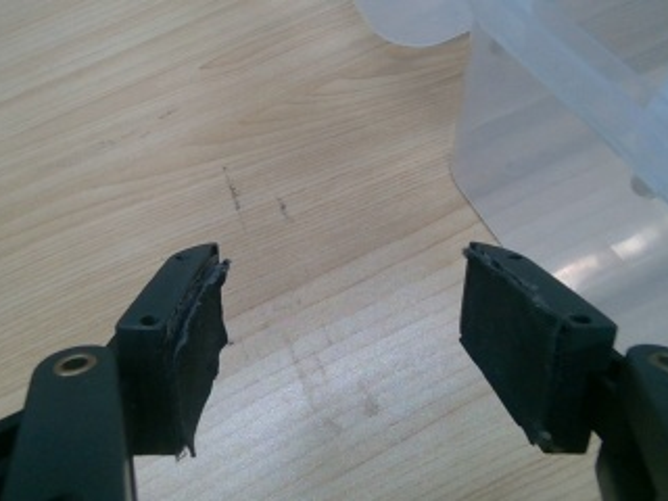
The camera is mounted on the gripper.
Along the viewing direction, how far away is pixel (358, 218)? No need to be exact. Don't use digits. Nine inches
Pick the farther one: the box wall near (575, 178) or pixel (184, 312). The box wall near (575, 178)
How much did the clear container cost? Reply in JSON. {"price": null, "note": "can't tell from the photo"}
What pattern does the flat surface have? light wood grain
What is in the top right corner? It is a translucent plastic container, only partly in view.
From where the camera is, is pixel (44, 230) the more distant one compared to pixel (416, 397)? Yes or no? Yes
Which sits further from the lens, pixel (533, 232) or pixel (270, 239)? Pixel (270, 239)
